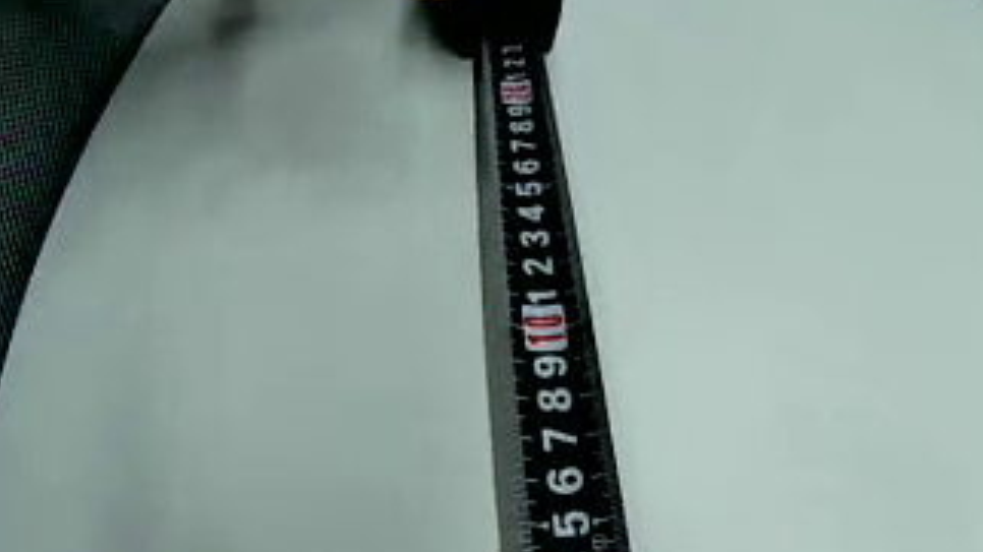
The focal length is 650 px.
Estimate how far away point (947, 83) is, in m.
0.24
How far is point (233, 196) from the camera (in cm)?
19.2
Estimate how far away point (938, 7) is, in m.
0.27
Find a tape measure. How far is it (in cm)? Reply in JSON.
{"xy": [563, 526], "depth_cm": 13.6}
